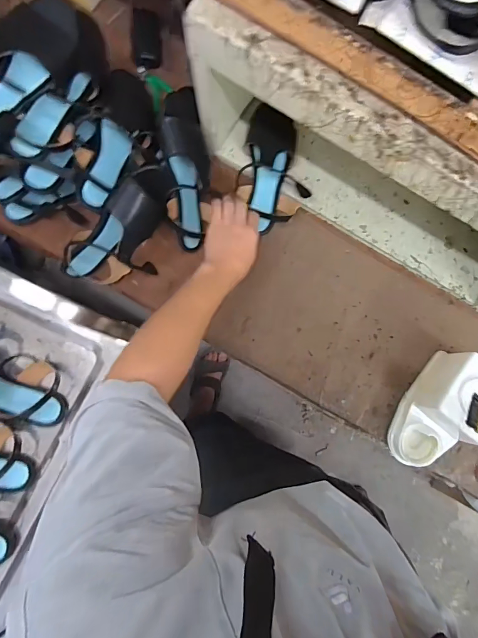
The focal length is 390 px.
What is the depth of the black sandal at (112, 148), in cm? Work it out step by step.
Endpoints: (135, 75), (99, 209)
Actual size ≈ 22.3 cm
Size in the image = sqrt((135 - 99)^2 + (209 - 75)^2) = 139 px
Distance from the camera = focal length * actual size / size in the image = 390 * 22.3 / 139 = 62.6 cm
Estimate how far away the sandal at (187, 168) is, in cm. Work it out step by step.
Endpoints: (168, 93), (198, 248)
Actual size ≈ 25.4 cm
Size in the image = sqrt((198 - 168)^2 + (248 - 93)^2) = 158 px
Distance from the camera = focal length * actual size / size in the image = 390 * 25.4 / 158 = 62.7 cm
